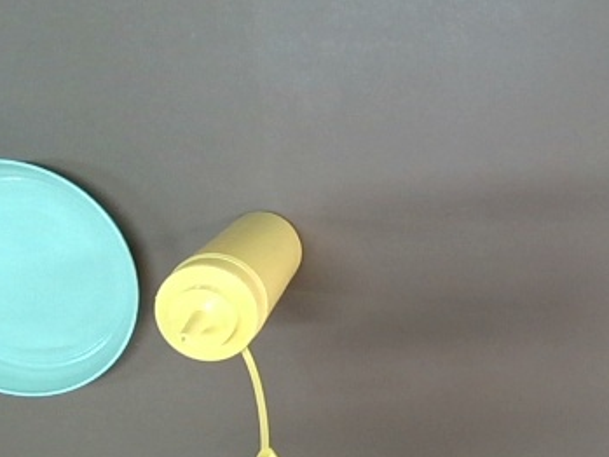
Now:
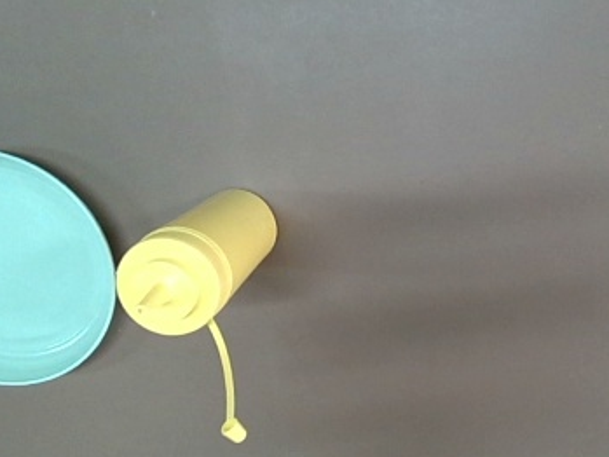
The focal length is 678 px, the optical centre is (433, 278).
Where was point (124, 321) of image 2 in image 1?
[145, 337]
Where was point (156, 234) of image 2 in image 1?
[195, 260]
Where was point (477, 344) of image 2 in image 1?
[492, 373]
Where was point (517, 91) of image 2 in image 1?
[545, 129]
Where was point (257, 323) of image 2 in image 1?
[279, 345]
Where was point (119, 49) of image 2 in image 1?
[156, 69]
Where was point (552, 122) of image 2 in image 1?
[577, 161]
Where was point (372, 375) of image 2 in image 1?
[387, 399]
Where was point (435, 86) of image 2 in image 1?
[466, 120]
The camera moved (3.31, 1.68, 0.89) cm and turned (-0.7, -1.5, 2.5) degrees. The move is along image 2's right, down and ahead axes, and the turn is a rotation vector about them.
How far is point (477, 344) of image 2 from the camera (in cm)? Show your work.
In image 1: (492, 373)
Lens distortion: small
Corrected for the turn = (492, 373) rotated by (0.7, 1.5, -2.5) degrees = (514, 362)
Parallax in x = 514 - 477 = 37 px
Pixels from centre = 514 - 433 = 81 px
Depth = (focal length × move right - pixels from centre × move ahead) / parallax = (678 × 3.31 - 81 × 0.89) / 37 = (2244.18 - 72.09) / 37 = 2172.09 / 37 = 58.7 cm
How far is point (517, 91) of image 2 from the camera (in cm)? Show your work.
In image 1: (545, 129)
Lens distortion: small
Corrected for the turn = (545, 129) rotated by (0.7, 1.5, -2.5) degrees = (557, 114)
Parallax in x = 557 - 517 = 40 px
Pixels from centre = 557 - 433 = 124 px
Depth = (focal length × move right - pixels from centre × move ahead) / parallax = (678 × 3.31 - 124 × 0.89) / 40 = (2244.18 - 110.36) / 40 = 2133.82 / 40 = 53.3 cm
